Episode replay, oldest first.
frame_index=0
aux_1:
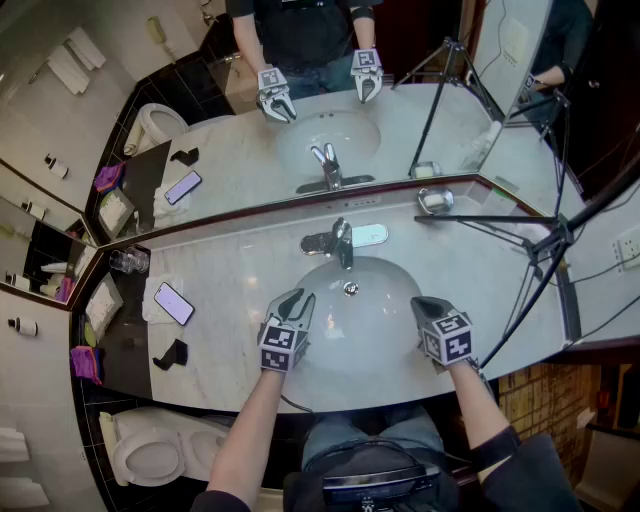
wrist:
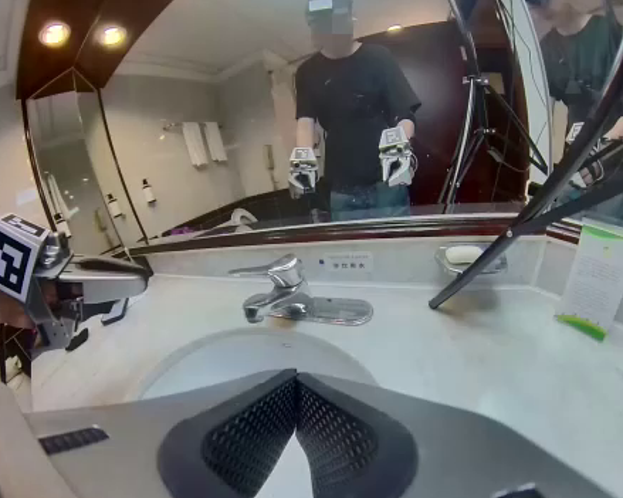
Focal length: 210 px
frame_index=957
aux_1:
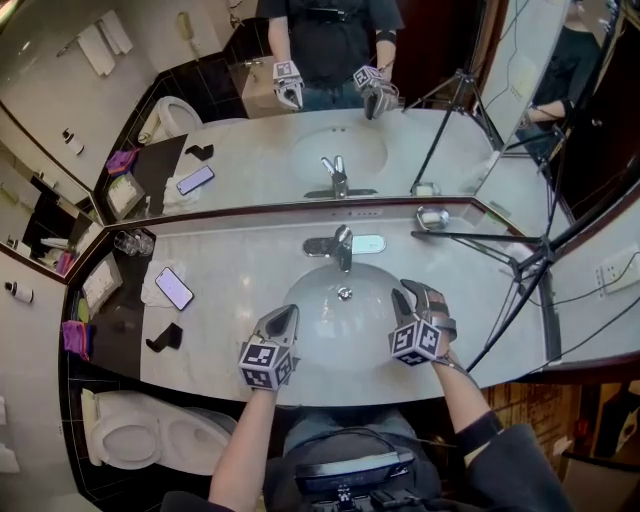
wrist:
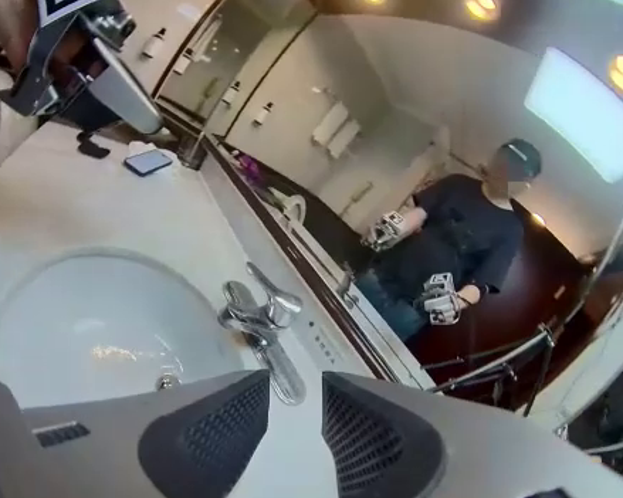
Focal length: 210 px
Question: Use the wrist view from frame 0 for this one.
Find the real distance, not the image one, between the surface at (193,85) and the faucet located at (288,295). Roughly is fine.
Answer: Approximately 213 cm.

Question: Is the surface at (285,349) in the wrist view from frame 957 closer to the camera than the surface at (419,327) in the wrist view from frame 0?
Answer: No.

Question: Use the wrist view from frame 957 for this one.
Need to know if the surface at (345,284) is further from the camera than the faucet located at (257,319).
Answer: Yes.

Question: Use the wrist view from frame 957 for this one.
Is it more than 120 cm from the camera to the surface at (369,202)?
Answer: Yes.

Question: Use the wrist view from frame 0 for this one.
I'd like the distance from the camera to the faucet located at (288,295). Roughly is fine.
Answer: Approximately 34 cm.

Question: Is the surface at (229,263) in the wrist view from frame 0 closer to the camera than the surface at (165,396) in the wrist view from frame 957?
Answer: No.

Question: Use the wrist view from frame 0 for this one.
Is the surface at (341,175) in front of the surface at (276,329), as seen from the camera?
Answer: No.

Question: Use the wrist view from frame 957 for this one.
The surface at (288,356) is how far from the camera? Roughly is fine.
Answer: Approximately 38 cm.

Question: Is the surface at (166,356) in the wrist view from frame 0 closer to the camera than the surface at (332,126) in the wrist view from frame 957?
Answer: Yes.

